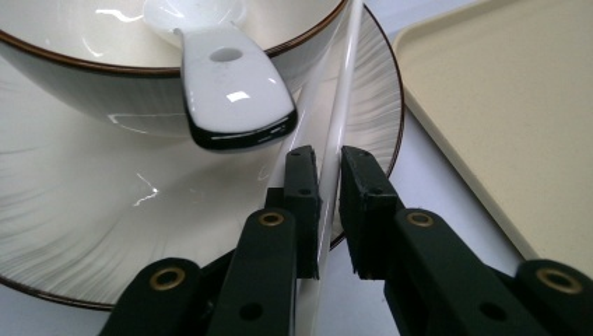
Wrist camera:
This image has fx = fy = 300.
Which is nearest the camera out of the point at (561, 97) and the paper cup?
There isn't a paper cup in this view.
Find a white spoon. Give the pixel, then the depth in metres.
(231, 90), 0.053 metres
